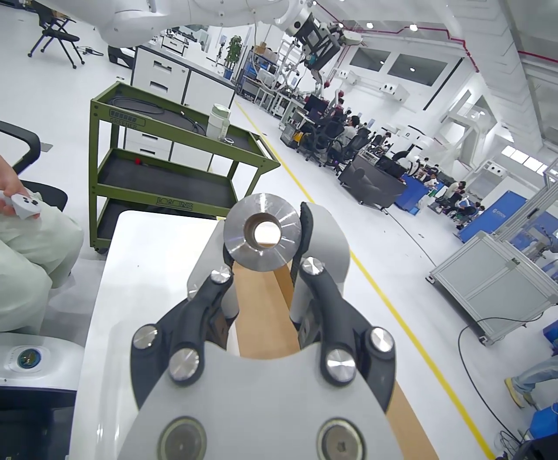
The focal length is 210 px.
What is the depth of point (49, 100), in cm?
176.5
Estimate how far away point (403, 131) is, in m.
3.72
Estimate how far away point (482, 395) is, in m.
1.49
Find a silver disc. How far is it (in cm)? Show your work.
Pixel: (285, 216)
Opposite edges: (223, 232), (301, 232)
Span in pixels = 301 − 223 = 78 px
True span ≈ 3.9 cm
Distance = focal length × true span / span in pixels = 210 × 3.9 / 78 = 10.5 cm
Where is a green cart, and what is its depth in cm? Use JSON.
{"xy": [132, 181], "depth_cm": 95.4}
